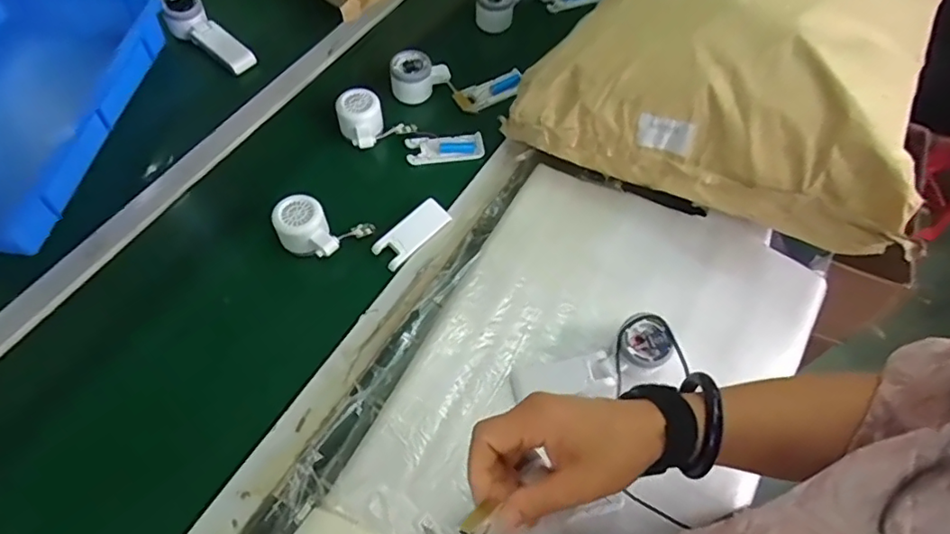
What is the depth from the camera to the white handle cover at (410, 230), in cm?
70.5
